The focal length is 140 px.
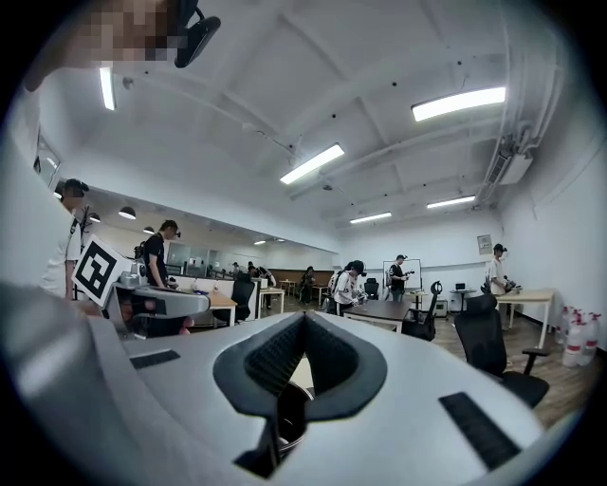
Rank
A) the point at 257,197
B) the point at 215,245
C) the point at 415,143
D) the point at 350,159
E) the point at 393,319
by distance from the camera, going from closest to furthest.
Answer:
1. the point at 393,319
2. the point at 415,143
3. the point at 350,159
4. the point at 257,197
5. the point at 215,245

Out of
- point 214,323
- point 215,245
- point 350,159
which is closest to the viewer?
point 214,323

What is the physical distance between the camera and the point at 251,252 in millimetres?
6092

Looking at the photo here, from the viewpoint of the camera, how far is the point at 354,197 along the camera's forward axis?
13.788 feet

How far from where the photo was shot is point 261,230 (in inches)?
139.63

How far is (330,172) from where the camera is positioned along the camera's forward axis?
3230 millimetres

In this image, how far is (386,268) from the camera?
452.6 centimetres

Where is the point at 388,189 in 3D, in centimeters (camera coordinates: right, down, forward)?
(229.6, -145.0, 353.2)

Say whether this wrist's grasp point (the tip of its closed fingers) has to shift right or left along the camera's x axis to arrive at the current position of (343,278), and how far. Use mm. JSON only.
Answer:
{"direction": "right", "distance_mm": 607}

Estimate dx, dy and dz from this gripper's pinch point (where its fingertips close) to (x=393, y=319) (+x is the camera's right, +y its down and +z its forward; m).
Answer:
(1.040, 0.872, 1.310)

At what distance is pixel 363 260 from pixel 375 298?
1470 mm

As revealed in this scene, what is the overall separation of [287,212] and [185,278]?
3123 millimetres

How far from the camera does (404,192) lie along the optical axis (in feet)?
11.200

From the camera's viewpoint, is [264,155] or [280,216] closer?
[264,155]

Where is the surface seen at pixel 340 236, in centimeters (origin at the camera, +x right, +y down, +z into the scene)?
(150.4, -20.1, 619.2)

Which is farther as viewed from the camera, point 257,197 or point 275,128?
point 257,197

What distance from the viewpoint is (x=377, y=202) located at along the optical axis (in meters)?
4.141

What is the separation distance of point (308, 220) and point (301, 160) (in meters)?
2.757

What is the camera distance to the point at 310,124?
2193 millimetres

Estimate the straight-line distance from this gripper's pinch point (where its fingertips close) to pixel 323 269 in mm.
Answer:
6656

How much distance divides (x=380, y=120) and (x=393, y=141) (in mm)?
553

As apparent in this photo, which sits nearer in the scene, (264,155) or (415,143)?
(415,143)

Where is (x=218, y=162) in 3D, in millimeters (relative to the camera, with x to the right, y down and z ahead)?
(-2042, -1841, 2794)

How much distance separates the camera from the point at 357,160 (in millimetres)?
2683

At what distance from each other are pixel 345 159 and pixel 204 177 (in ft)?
10.298

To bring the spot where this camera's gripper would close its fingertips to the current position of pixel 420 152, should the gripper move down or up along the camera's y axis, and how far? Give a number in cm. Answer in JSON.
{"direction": "up", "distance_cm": 170.8}

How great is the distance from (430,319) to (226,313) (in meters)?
3.175
